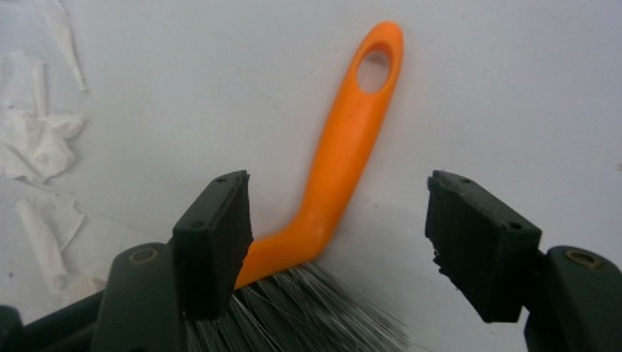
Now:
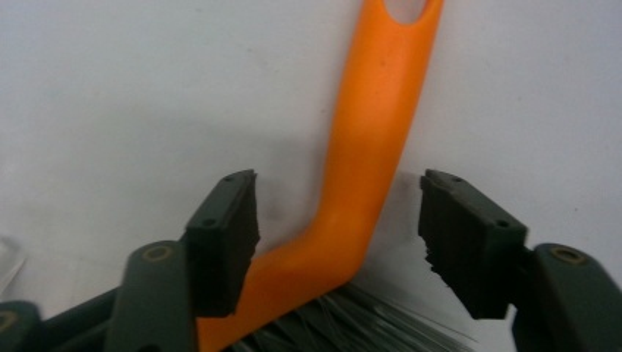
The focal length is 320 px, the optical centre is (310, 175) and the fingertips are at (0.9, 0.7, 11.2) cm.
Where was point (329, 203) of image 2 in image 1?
[307, 206]
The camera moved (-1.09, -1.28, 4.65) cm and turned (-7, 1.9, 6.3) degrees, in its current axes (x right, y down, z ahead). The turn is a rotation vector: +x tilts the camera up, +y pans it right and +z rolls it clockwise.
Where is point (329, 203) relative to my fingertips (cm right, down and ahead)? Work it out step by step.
Same point in image 1: (307, 206)
Lens distortion: small
Corrected for the turn = (307, 206) rotated by (7, -1.9, -6.3) degrees = (298, 168)
Parallax in y = 168 - 203 = -35 px
Pixels from centre = 168 - 175 = -7 px
Depth = (focal length * move down - pixels from centre * move ahead) / parallax = (320 * (-1.28) - (-7) * 4.65) / (-35) = (-409.6 - (-32.55)) / (-35) = -377.05 / (-35) = 10.8 cm
Right of the camera = (x - centre x) * depth / focal length = (329 - 310) * 10.8 / 320 = 0.6 cm
Down from the camera = (y - centre y) * depth / focal length = (203 - 175) * 10.8 / 320 = 0.9 cm
From the fingertips = (right, down, depth) - fingertips = (0.6, 0.9, 10.8) - (0.9, 0.7, 11.2) = (-0.3, 0.2, -0.4) cm
Would the fingertips close on that exact spot? yes
